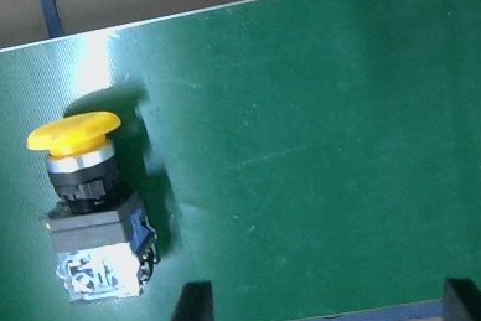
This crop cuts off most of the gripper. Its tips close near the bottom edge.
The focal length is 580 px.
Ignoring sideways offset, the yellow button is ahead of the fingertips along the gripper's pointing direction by nine centimetres.
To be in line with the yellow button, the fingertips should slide ten centimetres left.
